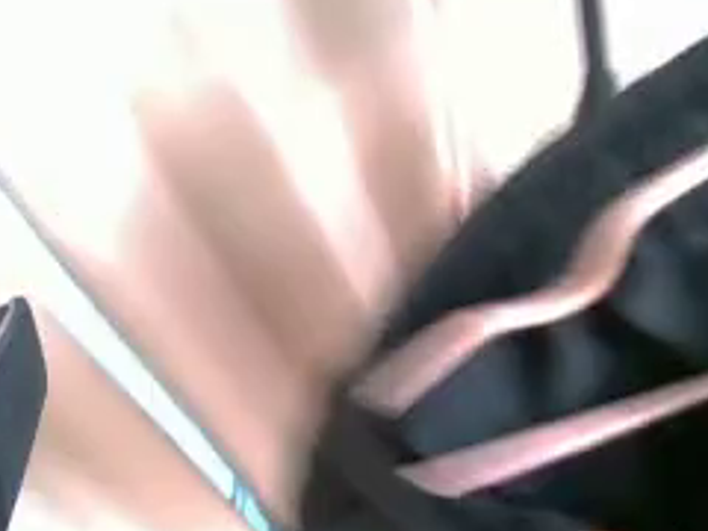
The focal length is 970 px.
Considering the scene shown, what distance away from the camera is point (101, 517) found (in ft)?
3.09

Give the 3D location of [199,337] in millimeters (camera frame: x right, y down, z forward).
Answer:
(-142, 67, 880)

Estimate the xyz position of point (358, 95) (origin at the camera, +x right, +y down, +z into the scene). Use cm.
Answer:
(0.3, -14.8, 87.8)

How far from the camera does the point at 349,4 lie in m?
0.81

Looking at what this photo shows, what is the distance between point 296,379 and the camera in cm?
102.7

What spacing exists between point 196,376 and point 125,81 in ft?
0.95

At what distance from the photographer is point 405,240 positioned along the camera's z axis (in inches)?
40.22

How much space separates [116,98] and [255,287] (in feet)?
0.92

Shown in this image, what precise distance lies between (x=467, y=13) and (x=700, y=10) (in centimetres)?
32.5

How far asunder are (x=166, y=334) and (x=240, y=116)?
0.20m

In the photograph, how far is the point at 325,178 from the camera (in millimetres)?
883

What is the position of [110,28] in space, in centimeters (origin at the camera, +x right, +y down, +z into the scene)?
(-16.5, -16.0, 67.1)

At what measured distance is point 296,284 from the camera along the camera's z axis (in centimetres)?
93.4

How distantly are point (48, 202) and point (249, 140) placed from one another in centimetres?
17.0

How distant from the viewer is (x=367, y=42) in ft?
2.77

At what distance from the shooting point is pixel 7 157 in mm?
661

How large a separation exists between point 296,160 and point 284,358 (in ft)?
0.88

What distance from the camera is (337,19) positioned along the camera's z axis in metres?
0.81
